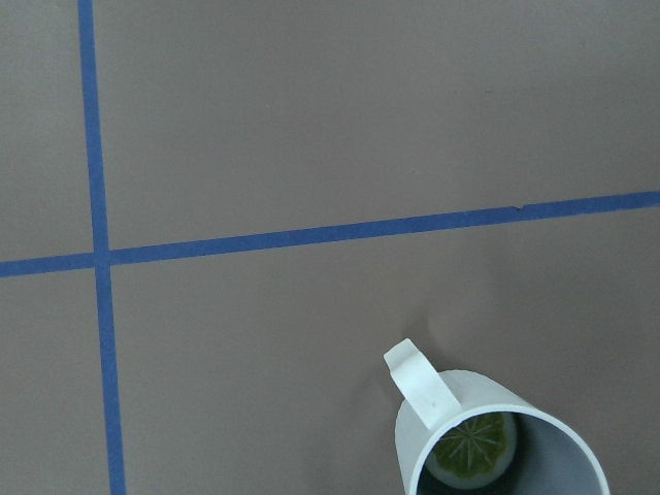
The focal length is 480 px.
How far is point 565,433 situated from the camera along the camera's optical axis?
0.203 metres

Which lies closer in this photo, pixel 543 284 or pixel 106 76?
pixel 543 284

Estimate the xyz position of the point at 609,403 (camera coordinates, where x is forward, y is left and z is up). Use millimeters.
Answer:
(291, -170, -94)

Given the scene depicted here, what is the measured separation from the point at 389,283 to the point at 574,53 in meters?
0.190

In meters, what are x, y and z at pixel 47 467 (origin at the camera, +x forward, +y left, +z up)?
(0.304, 0.180, -0.139)

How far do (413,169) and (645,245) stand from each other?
0.495 ft

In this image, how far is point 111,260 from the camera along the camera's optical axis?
0.311 m

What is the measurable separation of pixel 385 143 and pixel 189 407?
20.9 centimetres

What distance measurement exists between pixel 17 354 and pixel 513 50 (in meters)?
0.376

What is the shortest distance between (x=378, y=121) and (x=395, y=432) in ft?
0.645

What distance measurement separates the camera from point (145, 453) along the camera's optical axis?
0.302m

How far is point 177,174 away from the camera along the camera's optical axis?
0.313 metres

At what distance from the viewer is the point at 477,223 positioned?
0.302 meters

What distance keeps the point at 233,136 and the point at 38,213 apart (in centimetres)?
13.8

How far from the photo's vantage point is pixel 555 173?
302 mm

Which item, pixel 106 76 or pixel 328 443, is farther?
pixel 106 76

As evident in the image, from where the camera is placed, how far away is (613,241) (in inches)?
11.71

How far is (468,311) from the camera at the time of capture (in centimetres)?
29.9

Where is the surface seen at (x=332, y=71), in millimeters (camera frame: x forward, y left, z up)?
(313, -1, 116)

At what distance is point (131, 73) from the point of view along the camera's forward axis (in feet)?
1.045
